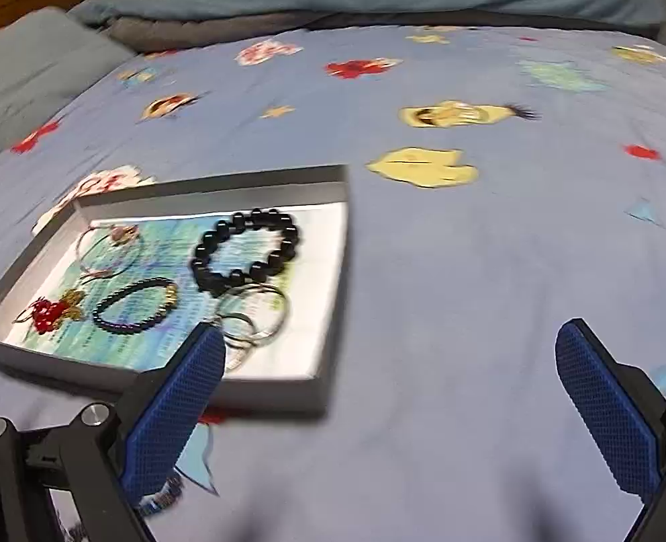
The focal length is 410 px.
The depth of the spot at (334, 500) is 16.2 centimeters.
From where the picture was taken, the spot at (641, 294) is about 20.1 centimeters away.
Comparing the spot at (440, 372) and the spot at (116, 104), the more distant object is the spot at (116, 104).
